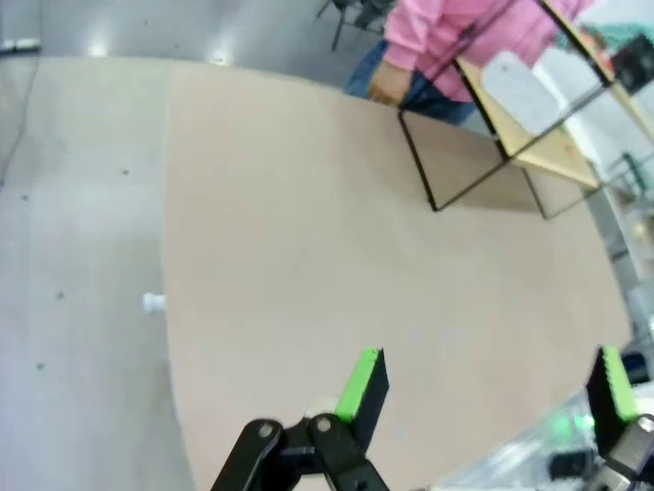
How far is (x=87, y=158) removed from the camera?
1.008 metres

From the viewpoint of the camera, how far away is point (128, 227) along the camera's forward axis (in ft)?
3.385

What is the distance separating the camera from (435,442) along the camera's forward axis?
1.421 ft

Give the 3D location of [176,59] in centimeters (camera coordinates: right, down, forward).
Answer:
(-67.6, -87.5, 131.2)

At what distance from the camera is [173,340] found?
0.301m

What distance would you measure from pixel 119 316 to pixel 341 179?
0.790m

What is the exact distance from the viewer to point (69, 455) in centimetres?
69.6

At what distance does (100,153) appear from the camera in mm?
1039

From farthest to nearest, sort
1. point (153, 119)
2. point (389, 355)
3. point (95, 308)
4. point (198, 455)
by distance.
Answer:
point (153, 119) > point (95, 308) > point (389, 355) > point (198, 455)

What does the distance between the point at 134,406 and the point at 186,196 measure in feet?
2.556

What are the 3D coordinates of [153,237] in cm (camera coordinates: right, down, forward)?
(-57.6, -8.5, 108.0)

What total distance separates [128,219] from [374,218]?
87.6 centimetres

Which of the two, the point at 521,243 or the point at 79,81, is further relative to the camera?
the point at 79,81

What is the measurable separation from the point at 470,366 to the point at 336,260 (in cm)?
27.2

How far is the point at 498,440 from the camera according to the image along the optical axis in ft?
1.611

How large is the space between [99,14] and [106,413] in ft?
5.461

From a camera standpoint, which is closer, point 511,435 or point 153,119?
point 511,435

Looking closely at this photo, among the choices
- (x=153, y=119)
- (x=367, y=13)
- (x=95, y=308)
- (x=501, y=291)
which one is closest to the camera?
(x=501, y=291)

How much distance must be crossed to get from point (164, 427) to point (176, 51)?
1463 mm

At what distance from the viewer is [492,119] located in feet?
1.372

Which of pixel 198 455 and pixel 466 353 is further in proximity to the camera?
pixel 466 353

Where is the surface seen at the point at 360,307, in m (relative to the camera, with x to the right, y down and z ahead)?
(0.032, 0.054, 0.459)

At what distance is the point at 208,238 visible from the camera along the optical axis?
0.365 meters
